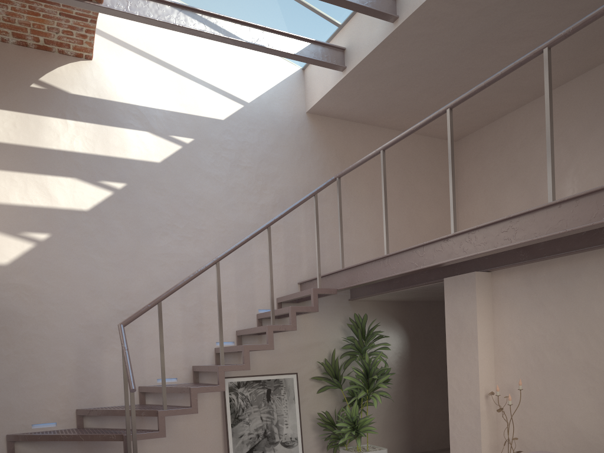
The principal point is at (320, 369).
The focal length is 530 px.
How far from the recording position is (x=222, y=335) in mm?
4955

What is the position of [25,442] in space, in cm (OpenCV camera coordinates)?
(-276, 68, 500)

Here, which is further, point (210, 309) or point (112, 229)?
point (210, 309)

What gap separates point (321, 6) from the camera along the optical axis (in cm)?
533

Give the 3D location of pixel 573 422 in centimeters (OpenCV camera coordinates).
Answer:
(190, 40, 400)

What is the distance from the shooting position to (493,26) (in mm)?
4822

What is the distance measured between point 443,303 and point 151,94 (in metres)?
4.36

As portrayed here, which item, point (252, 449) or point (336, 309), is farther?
point (336, 309)

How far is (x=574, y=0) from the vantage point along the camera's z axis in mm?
4498

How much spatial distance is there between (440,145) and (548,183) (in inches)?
178

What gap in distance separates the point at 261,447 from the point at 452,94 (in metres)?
4.53

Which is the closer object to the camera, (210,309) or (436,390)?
(210,309)

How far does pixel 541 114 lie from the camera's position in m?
6.23

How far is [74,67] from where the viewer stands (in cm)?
518

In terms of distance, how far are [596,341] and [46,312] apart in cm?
475

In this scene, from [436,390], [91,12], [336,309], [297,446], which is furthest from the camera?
[436,390]

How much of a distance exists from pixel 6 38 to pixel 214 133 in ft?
6.60

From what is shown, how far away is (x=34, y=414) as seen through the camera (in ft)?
16.5

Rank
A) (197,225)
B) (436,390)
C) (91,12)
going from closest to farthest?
(91,12), (197,225), (436,390)

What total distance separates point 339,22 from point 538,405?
14.2 ft

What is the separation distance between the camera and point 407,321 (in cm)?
709

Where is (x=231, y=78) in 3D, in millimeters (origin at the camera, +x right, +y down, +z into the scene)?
(-983, -3225, 5933)

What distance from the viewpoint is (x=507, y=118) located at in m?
6.66
